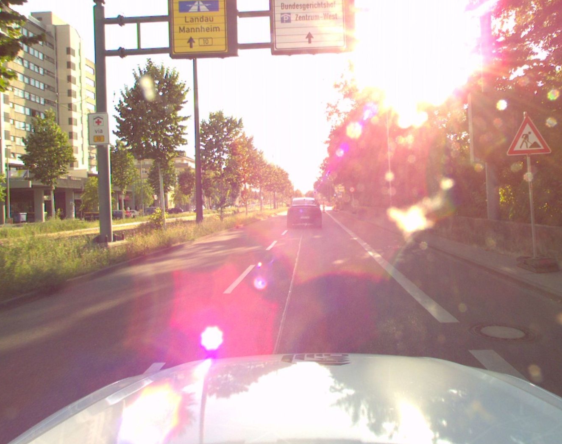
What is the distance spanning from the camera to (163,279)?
847 cm

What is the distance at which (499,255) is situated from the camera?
9.48 meters

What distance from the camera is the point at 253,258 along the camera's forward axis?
11.1 meters

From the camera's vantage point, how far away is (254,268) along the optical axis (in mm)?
9438

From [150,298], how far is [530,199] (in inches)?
345

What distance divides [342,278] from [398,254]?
3628 mm

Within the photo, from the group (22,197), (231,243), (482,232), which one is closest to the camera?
(482,232)

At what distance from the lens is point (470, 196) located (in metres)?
18.1

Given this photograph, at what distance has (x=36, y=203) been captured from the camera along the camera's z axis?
196 feet

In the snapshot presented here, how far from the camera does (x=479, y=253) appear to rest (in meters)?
10.00

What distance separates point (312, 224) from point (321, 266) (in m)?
14.0

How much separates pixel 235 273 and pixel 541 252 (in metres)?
6.23

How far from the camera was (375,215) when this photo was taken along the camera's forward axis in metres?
30.2

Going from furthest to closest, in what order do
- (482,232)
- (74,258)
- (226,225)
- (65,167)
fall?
(65,167) > (226,225) > (482,232) > (74,258)

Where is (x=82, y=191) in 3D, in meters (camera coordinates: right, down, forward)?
(-28.36, -4.51, 61.04)

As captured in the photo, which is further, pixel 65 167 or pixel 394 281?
pixel 65 167

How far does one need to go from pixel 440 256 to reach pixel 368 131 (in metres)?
19.9

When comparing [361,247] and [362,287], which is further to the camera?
[361,247]

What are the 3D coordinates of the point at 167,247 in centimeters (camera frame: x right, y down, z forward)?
(-355, 76, 1339)

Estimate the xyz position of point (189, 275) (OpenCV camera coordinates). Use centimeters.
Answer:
(-189, 108, 885)

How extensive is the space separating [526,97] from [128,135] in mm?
13955

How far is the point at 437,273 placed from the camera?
812 cm

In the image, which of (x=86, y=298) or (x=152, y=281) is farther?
(x=152, y=281)
